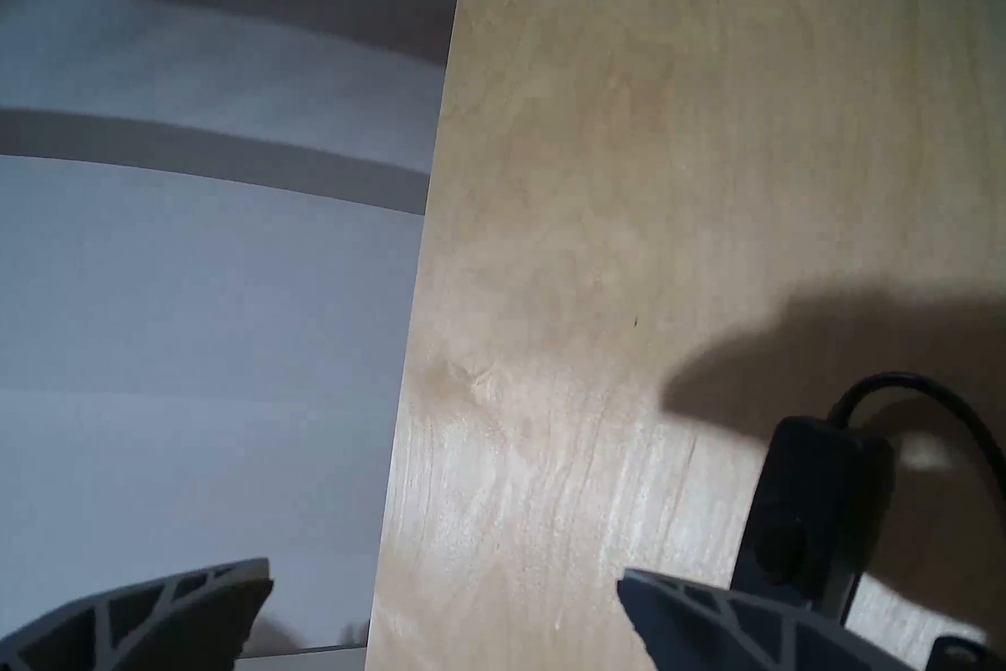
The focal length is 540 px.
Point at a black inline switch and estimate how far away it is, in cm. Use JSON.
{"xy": [826, 479], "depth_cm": 10.8}
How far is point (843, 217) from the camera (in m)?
0.121
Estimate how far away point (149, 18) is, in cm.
120.1
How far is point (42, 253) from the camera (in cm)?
106.0
